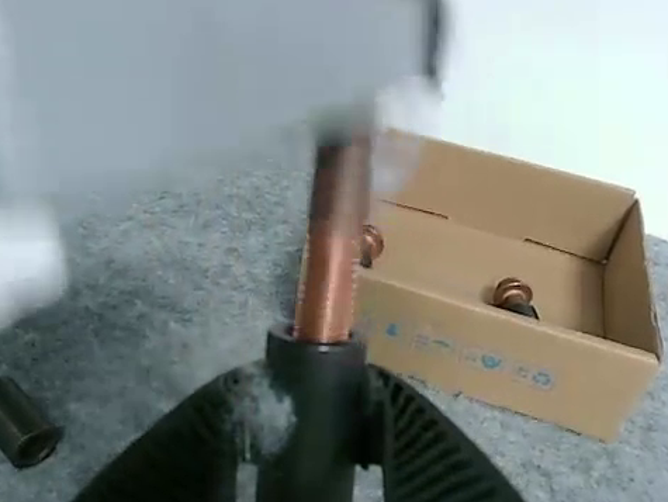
Q1. The surface at (501, 23) is how far from the camera? Round it. Answer in a sentence.
A1. The camera is 0.42 m from the surface at (501, 23).

Q2. The surface at (575, 252) — depth? Round it. Tell me briefly.
A2. Roughly 0.38 m from the viewpoint.

Q3. Estimate depth: the surface at (415, 114). Round it. Answer in a sentence.
A3. The surface at (415, 114) sits about 0.49 m away.

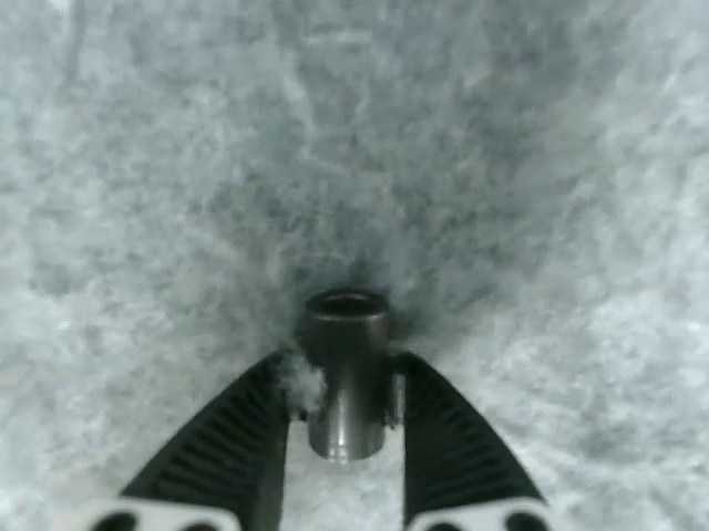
Q4. The sleeve at (347, 333) is how far from the camera? Round it. Answer in a sentence.
A4. The camera is 0.11 m from the sleeve at (347, 333).

Q5. The surface at (24, 29) — depth? Round it. Tell me briefly.
A5. Roughly 0.11 m from the viewpoint.

Q6. Estimate depth: the surface at (668, 80). Round it. Answer in a sentence.
A6. The surface at (668, 80) sits about 0.12 m away.

